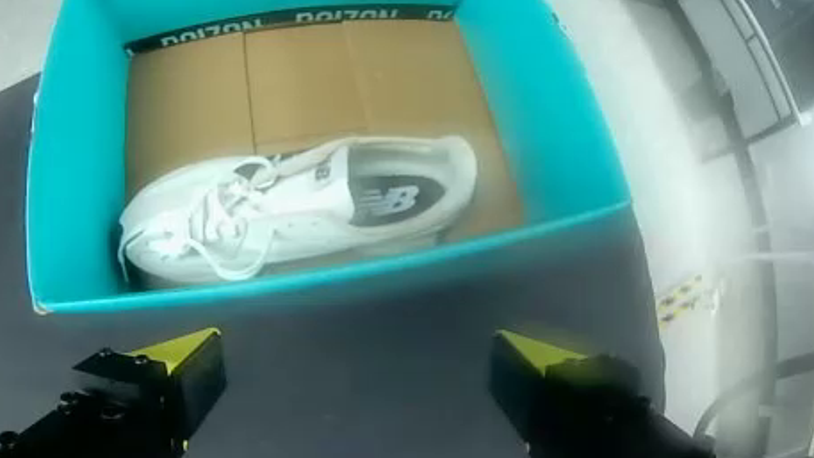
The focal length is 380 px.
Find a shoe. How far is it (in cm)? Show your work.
Position in the image: (225, 218)
Endpoints: (288, 156), (305, 257)
Size in the image = √((305 - 288)² + (257 - 156)²) = 102 px
True size ≈ 7.0 cm
Depth = focal length × true size / size in the image = 380 × 7.0 / 102 = 26.1 cm
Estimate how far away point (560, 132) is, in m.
0.289
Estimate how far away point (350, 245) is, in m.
0.251
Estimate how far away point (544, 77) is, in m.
0.293
